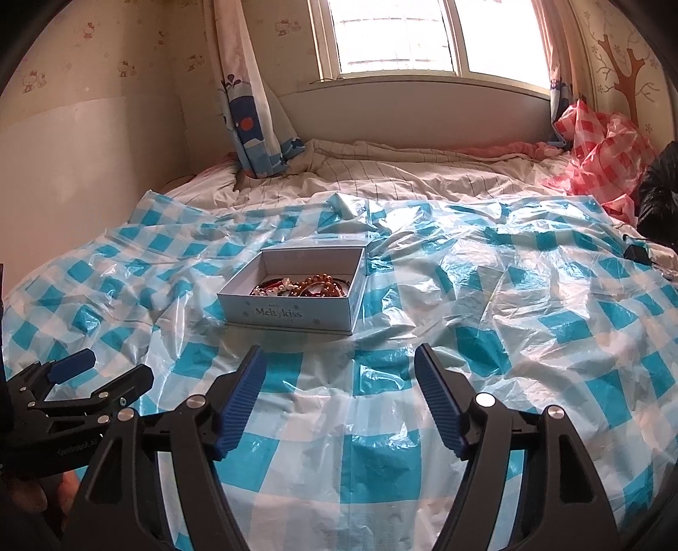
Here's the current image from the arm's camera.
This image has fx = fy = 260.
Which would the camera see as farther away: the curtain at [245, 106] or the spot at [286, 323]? curtain at [245, 106]
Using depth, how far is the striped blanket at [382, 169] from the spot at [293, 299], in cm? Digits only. 73.1
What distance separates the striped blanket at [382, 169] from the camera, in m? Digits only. 0.852
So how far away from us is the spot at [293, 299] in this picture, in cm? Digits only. 29.0
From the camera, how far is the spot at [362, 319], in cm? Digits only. 31.1
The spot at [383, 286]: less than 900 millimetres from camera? Yep.
